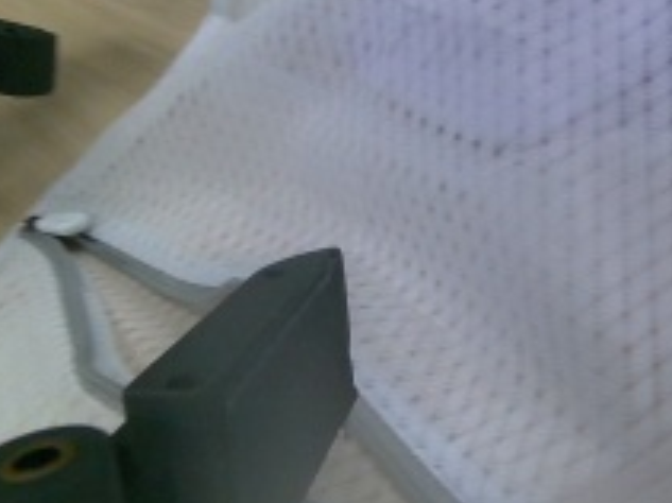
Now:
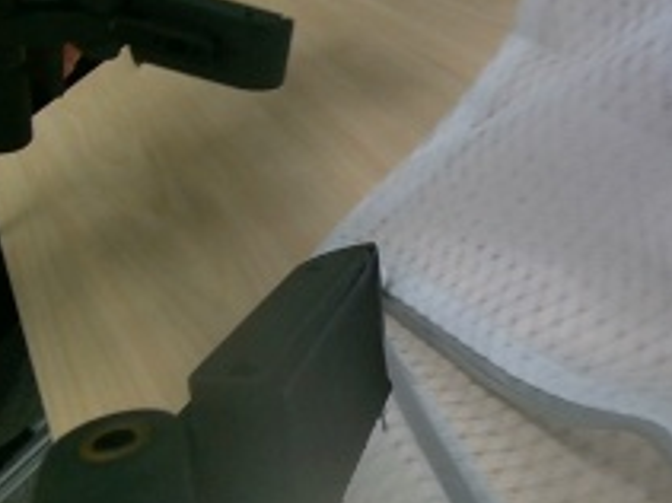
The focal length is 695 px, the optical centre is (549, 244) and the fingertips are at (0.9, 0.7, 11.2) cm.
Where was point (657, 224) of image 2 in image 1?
[314, 152]
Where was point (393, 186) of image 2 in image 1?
[105, 150]
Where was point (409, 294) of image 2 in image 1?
[108, 234]
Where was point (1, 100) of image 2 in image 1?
out of view
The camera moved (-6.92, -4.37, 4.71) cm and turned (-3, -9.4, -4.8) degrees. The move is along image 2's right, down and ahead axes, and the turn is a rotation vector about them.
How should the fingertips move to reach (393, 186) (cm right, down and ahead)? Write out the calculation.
Match in image 1: (105, 150)
Lens distortion: small
Corrected for the turn = (105, 150) rotated by (3, 9.4, 4.8) degrees = (258, 92)
Disparity in x = 258 - 393 = -135 px
Pixels from centre = 258 - 549 = -291 px
Depth = (focal length * move right - pixels from centre * move ahead) / disparity = (695 * (-6.92) - (-291) * 4.71) / (-135) = (-4809.4 - (-1370.61)) / (-135) = -3438.79 / (-135) = 25.5 cm
Right of the camera = (x - centre x) * depth / focal length = (393 - 549) * 25.5 / 695 = -5.7 cm
Down from the camera = (y - centre y) * depth / focal length = (186 - 244) * 25.5 / 695 = -2.1 cm
Offset = (right, down, depth) - fingertips = (-5.7, -2.1, 25.5) - (0.9, 0.7, 11.2) = (-6.6, -2.8, 14.3) cm
Between the fingers? no
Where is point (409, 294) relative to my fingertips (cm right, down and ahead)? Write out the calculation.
Match in image 1: (108, 234)
Lens distortion: small
Corrected for the turn = (108, 234) rotated by (3, 9.4, 4.8) degrees = (256, 170)
Disparity in x = 256 - 409 = -153 px
Pixels from centre = 256 - 549 = -293 px
Depth = (focal length * move right - pixels from centre * move ahead) / disparity = (695 * (-6.92) - (-293) * 4.71) / (-153) = (-4809.4 - (-1380.03)) / (-153) = -3429.37 / (-153) = 22.4 cm
Right of the camera = (x - centre x) * depth / focal length = (409 - 549) * 22.4 / 695 = -4.5 cm
Down from the camera = (y - centre y) * depth / focal length = (294 - 244) * 22.4 / 695 = 1.6 cm
Offset = (right, down, depth) - fingertips = (-4.5, 1.6, 22.4) - (0.9, 0.7, 11.2) = (-5.4, 0.9, 11.2) cm
Between the fingers? no
